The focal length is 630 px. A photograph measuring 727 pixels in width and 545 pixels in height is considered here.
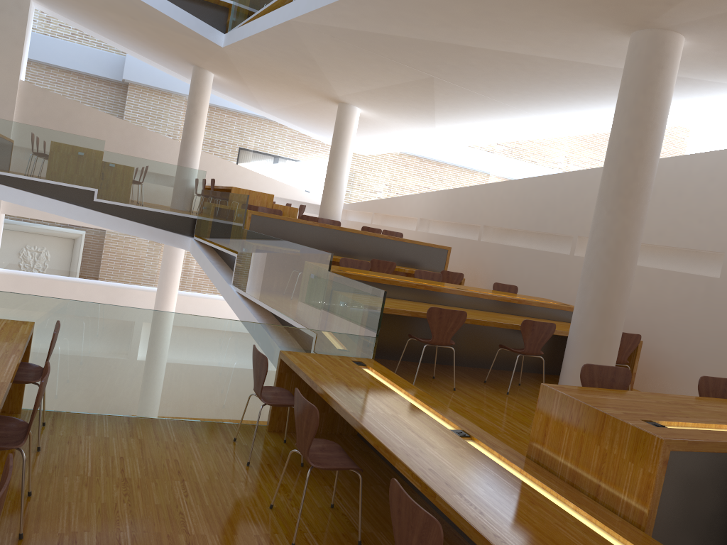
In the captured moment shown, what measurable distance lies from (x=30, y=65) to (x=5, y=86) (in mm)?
779

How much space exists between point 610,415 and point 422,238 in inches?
370

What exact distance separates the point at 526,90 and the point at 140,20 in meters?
6.97

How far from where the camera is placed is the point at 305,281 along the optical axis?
630cm

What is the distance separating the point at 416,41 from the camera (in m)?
7.21

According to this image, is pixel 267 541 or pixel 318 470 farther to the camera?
pixel 318 470

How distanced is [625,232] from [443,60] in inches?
138

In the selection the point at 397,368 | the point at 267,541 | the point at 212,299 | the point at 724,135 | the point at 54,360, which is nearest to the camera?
the point at 267,541

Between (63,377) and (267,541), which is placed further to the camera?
(63,377)

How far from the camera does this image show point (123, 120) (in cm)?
1404

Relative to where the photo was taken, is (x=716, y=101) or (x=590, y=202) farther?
(x=590, y=202)

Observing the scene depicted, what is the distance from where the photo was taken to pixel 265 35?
8666mm

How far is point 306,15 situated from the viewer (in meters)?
7.19

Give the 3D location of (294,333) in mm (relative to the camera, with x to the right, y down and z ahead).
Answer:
(-514, 461, 4723)

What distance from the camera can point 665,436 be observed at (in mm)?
2539

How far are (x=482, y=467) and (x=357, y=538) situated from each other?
84cm

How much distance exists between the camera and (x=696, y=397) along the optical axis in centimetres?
361

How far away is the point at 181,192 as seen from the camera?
10.4 m

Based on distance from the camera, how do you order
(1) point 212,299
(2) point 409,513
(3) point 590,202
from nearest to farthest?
(2) point 409,513
(3) point 590,202
(1) point 212,299

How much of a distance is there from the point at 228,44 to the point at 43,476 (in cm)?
823

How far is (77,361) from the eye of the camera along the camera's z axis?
14.0 ft

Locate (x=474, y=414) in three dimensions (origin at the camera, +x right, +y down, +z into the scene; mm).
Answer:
(833, 1067, 4720)

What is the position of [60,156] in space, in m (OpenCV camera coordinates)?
(-4.65, -1.78, 9.67)
